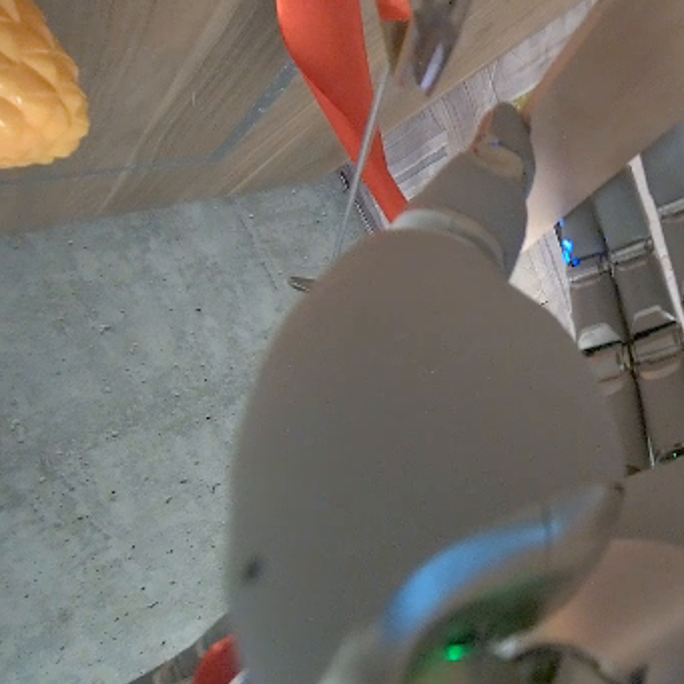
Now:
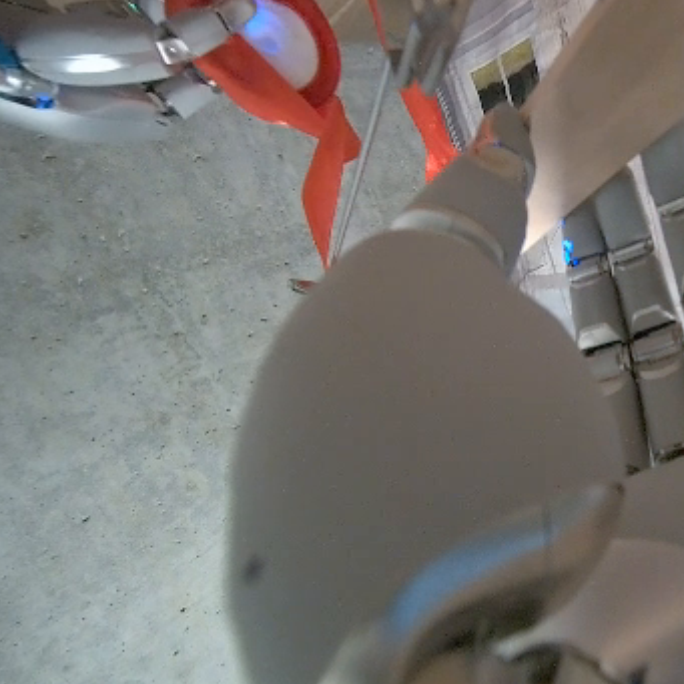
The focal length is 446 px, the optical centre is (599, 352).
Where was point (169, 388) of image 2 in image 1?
[71, 579]
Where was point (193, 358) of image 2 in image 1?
[100, 540]
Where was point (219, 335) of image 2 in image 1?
[131, 510]
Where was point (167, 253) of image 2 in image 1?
[69, 434]
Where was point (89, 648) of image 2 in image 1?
out of view
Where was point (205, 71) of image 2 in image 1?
moved
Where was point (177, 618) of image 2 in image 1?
out of view
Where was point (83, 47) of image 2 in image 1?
out of view
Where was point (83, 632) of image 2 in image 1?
out of view
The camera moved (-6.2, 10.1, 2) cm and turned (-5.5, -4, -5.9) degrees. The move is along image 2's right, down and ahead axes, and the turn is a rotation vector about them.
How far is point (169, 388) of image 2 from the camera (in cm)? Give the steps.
Match in image 1: (71, 579)
Lens distortion: small, but non-square pixels can throw off triangulation
Depth ≈ 66.3 cm
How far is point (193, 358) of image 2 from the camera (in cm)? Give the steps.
Match in image 1: (100, 540)
Lens distortion: small, but non-square pixels can throw off triangulation
Depth ≈ 68.2 cm
